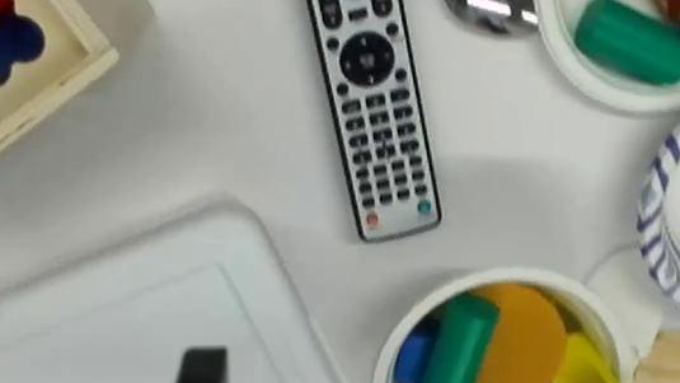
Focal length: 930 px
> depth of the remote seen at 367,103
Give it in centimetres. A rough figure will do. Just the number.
53
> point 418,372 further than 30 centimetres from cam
yes
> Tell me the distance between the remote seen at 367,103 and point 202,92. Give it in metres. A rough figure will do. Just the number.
0.09
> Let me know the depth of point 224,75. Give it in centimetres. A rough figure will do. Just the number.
54
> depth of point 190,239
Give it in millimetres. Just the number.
430
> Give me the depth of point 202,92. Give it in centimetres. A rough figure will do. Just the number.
54
